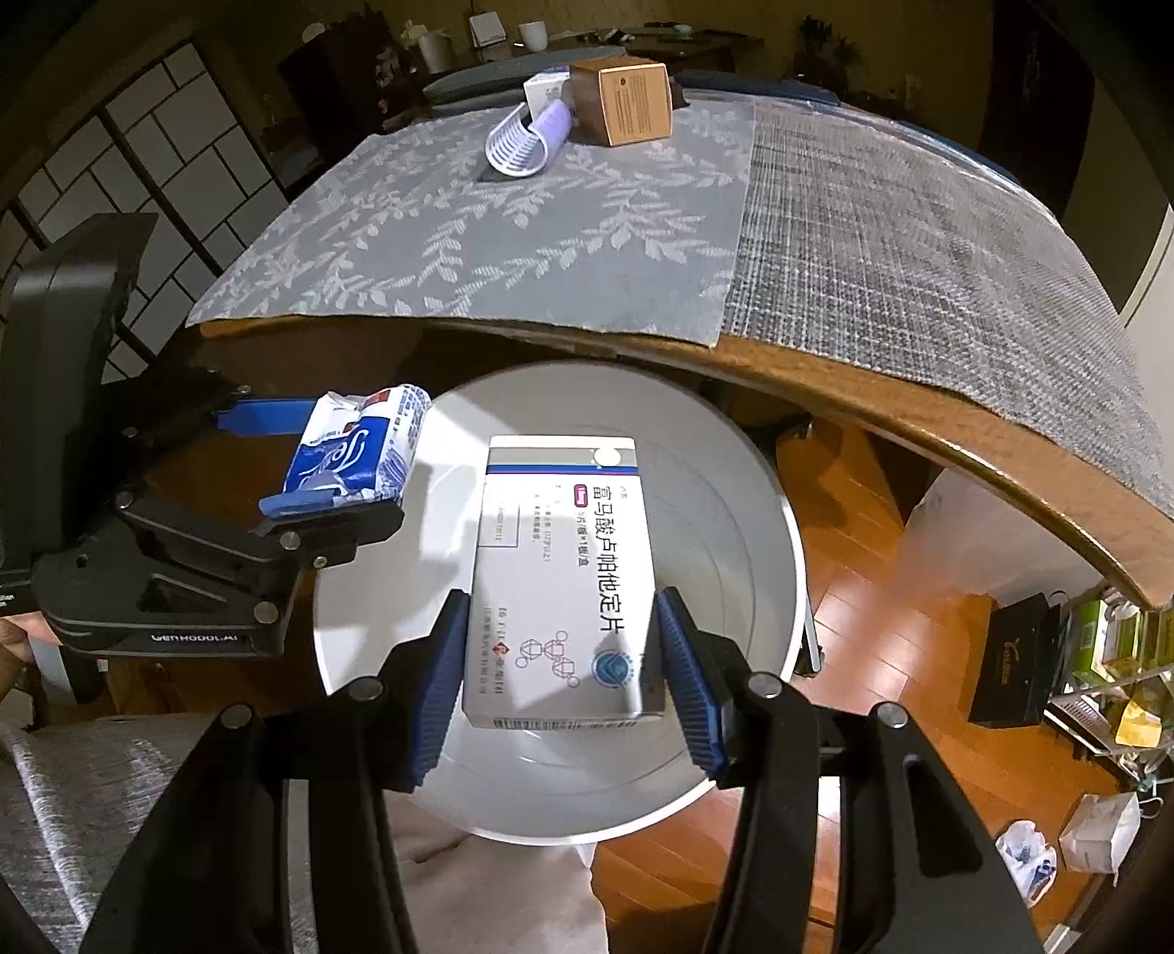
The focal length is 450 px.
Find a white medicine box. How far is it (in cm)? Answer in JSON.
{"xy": [562, 580], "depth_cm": 11.6}
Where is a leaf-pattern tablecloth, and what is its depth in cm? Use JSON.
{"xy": [470, 243], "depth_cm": 19.6}
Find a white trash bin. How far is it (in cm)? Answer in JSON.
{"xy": [764, 529], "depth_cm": 22.8}
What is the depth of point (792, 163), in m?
0.19
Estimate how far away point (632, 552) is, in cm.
12.1
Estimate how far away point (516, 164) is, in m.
0.21
